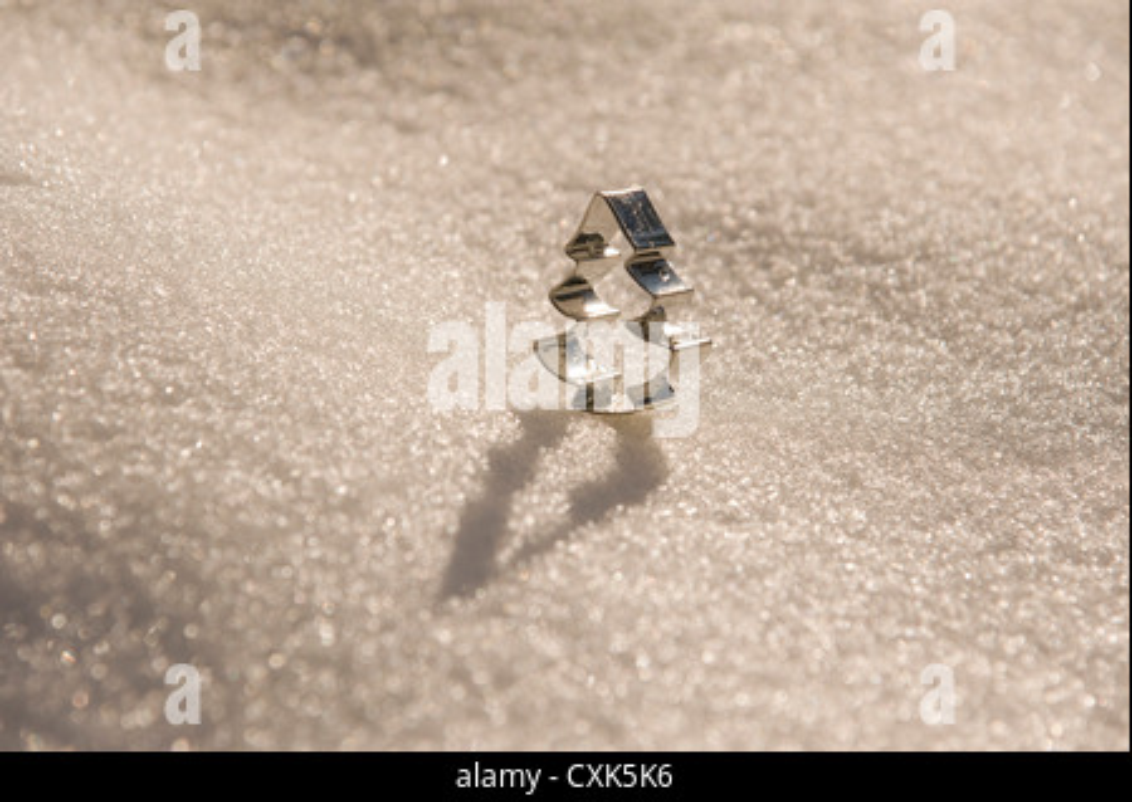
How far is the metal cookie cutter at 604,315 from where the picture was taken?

57.3 centimetres

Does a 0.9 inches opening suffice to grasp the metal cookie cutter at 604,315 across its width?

no

